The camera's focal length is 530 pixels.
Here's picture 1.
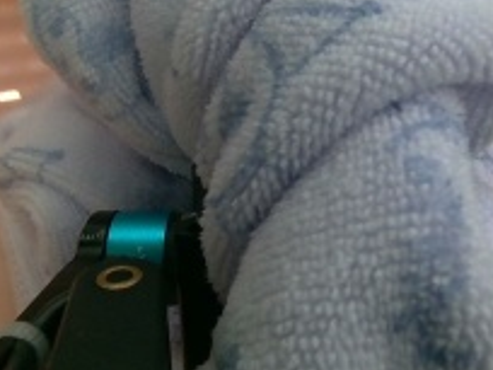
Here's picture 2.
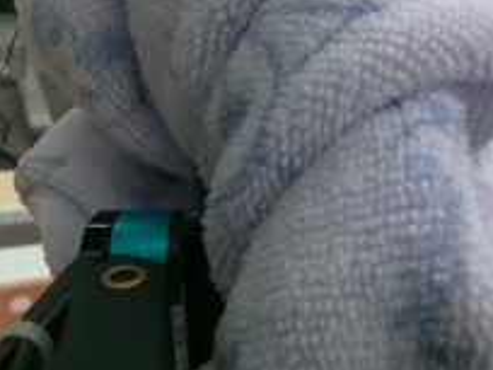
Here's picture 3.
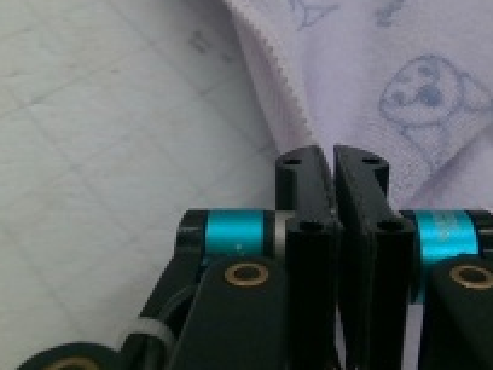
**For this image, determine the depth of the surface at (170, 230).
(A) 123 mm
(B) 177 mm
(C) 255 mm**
(A)

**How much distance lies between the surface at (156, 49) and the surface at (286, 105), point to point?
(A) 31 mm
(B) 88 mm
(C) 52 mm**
(C)

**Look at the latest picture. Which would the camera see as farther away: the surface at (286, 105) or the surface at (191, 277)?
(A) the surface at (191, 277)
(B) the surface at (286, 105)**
(B)

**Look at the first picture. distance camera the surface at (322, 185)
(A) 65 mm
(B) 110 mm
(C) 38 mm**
(A)

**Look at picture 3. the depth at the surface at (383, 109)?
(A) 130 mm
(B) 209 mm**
(A)

